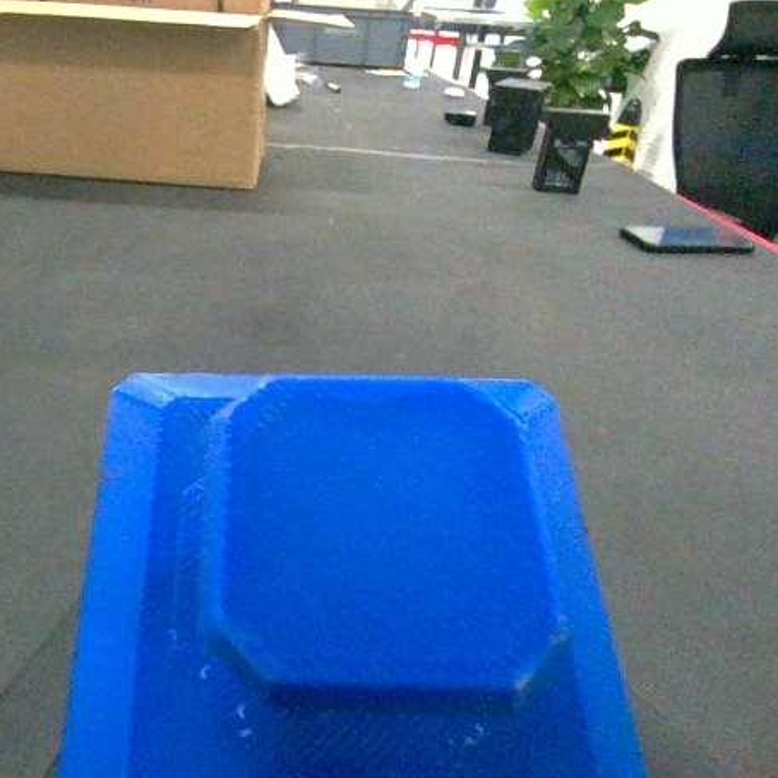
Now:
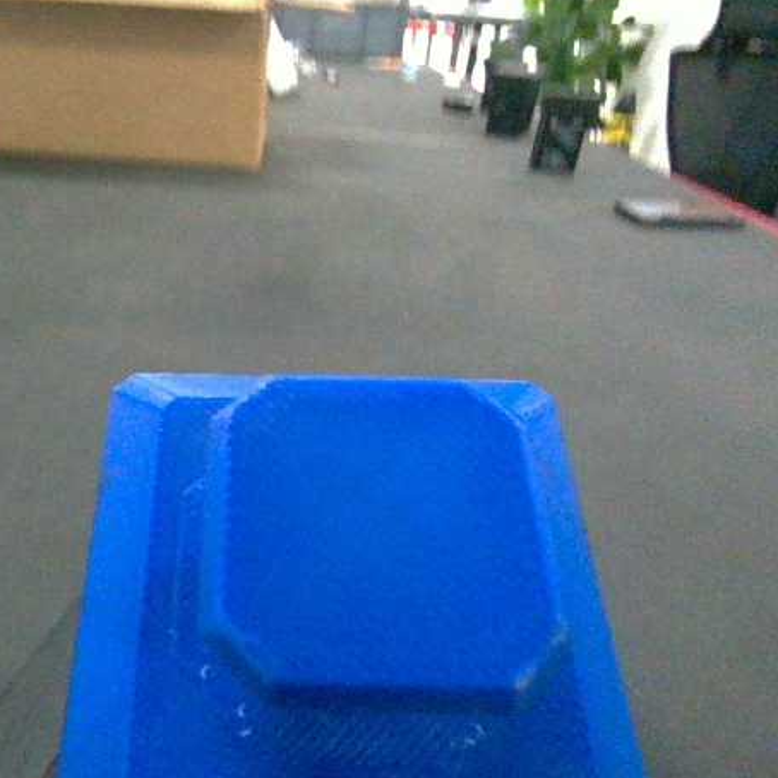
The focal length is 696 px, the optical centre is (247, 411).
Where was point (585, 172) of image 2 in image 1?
[589, 189]
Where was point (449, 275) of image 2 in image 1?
[448, 304]
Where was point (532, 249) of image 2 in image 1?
[533, 275]
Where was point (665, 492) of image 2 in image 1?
[672, 552]
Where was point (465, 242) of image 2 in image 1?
[464, 267]
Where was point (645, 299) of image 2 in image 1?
[650, 330]
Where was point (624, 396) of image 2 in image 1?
[629, 441]
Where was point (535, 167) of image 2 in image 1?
[539, 185]
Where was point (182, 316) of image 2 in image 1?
[169, 350]
